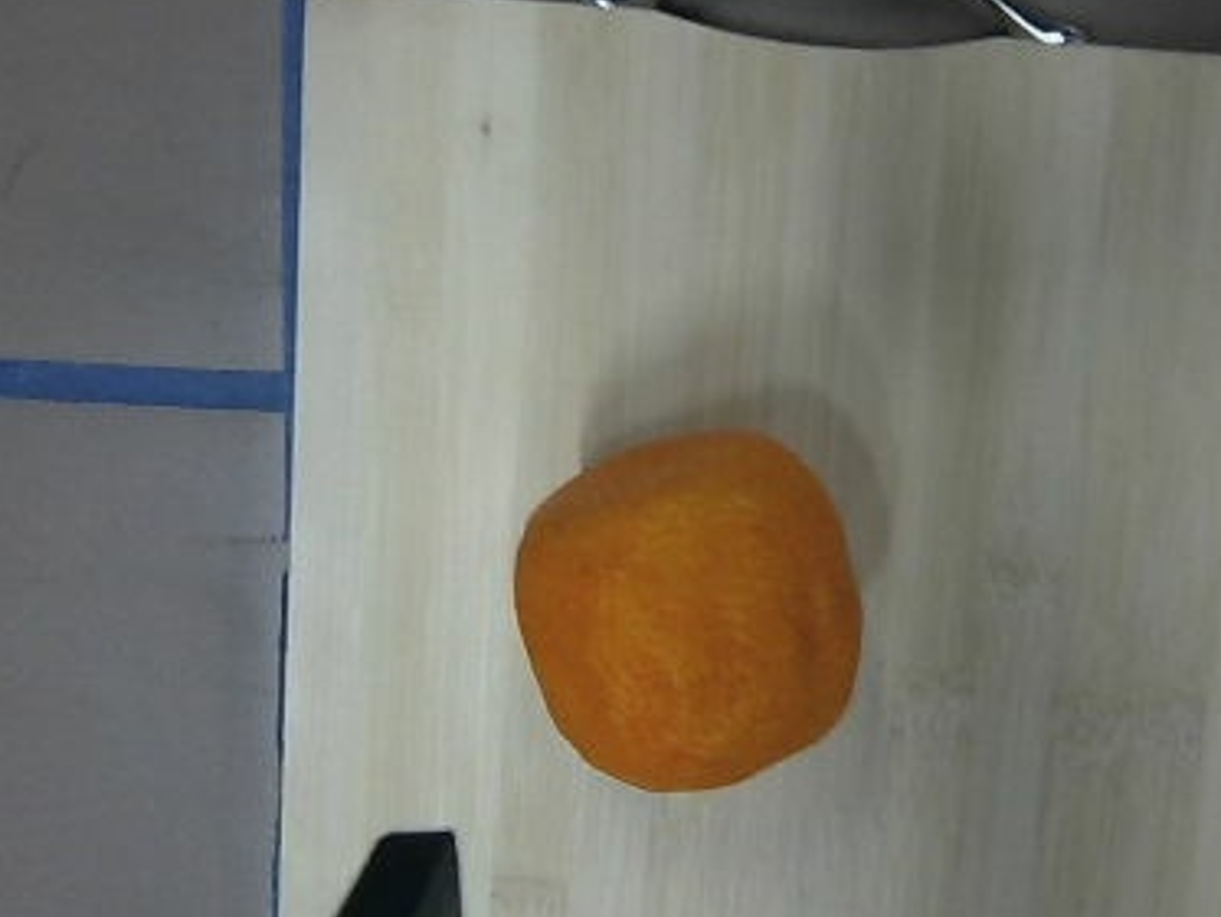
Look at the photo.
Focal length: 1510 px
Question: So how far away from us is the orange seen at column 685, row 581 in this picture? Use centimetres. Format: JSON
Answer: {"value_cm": 27.5}

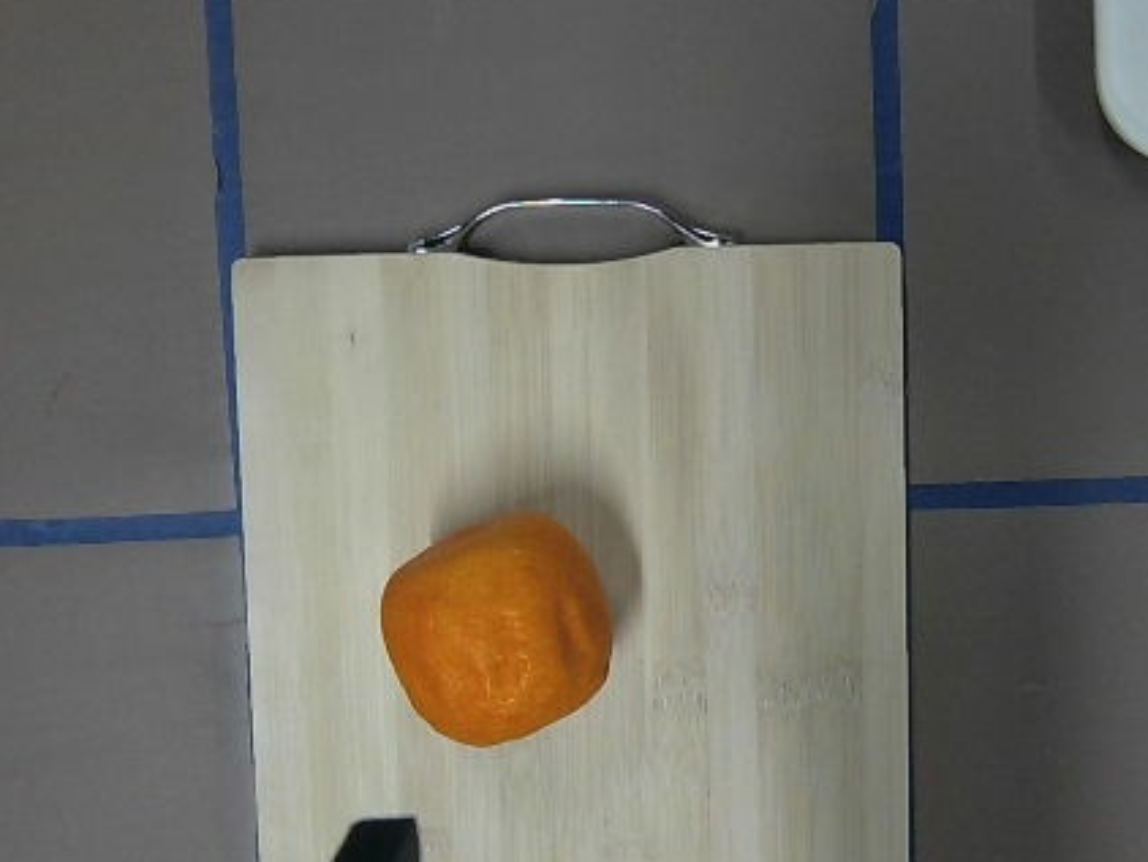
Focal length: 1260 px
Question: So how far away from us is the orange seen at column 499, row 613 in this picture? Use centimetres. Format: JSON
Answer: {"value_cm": 39.5}

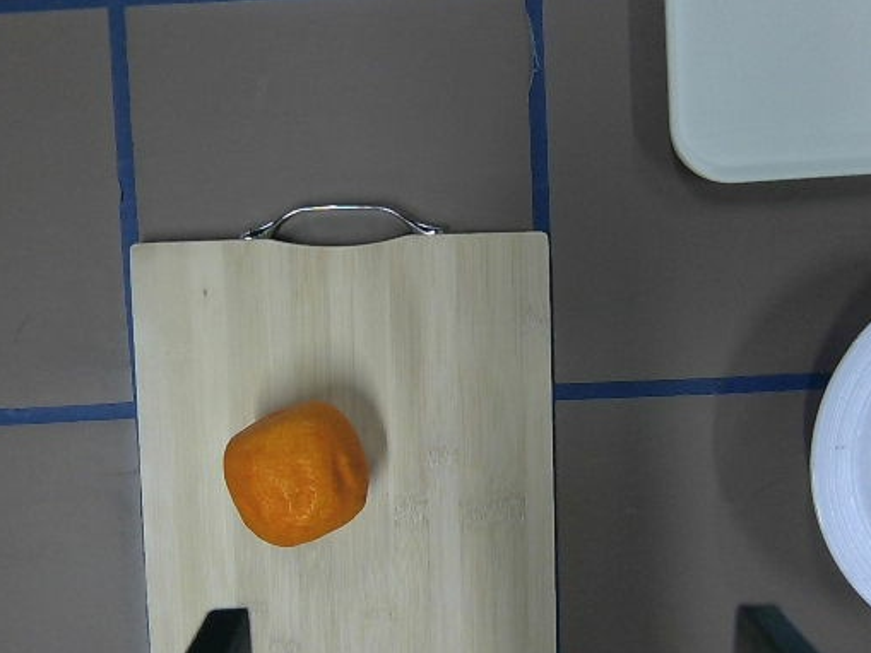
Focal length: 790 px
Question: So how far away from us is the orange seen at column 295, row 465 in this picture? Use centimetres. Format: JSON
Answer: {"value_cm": 39.7}

